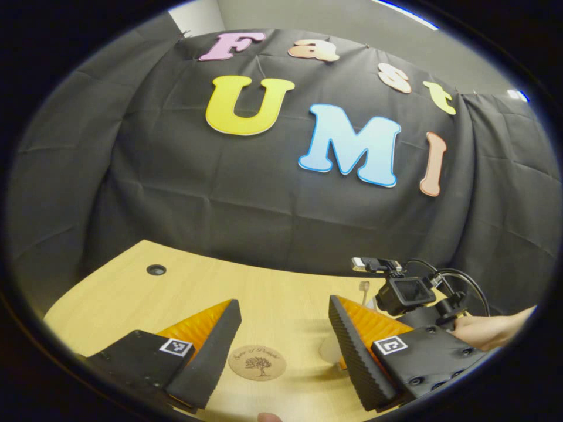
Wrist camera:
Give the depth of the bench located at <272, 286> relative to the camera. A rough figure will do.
Looks like 53 centimetres.

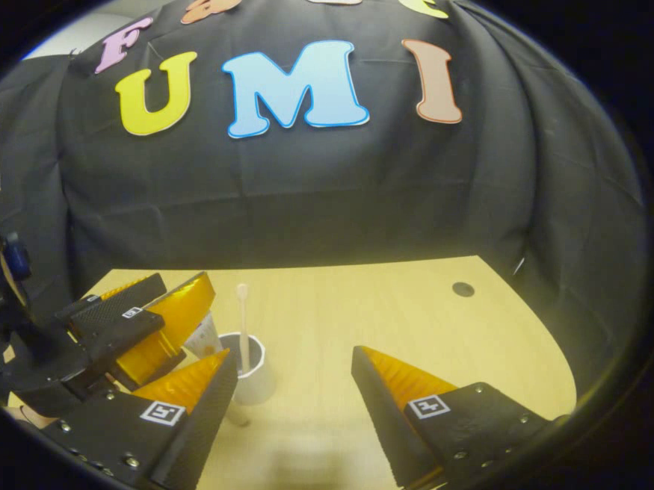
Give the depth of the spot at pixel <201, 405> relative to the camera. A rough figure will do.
Looks like 7 centimetres.

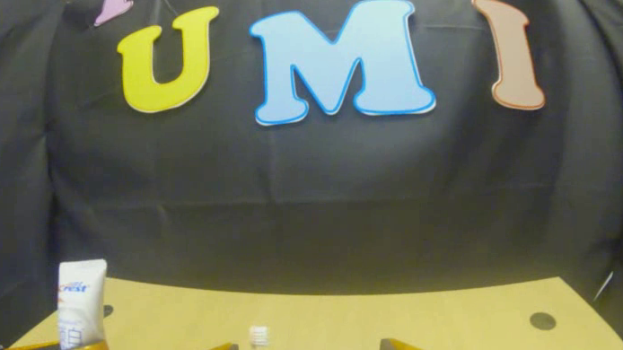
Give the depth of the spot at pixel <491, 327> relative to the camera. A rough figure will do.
Looks like 35 centimetres.

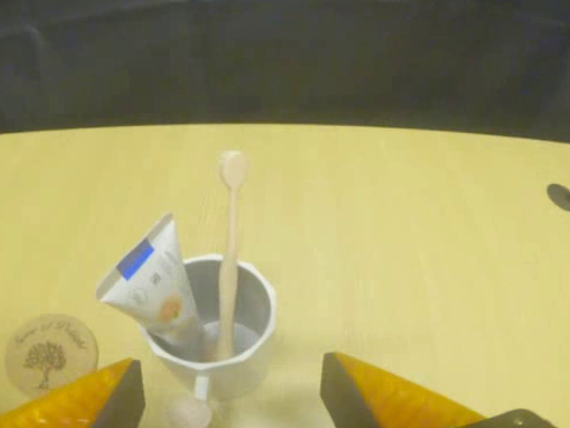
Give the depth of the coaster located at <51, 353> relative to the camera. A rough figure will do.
Looks like 25 centimetres.

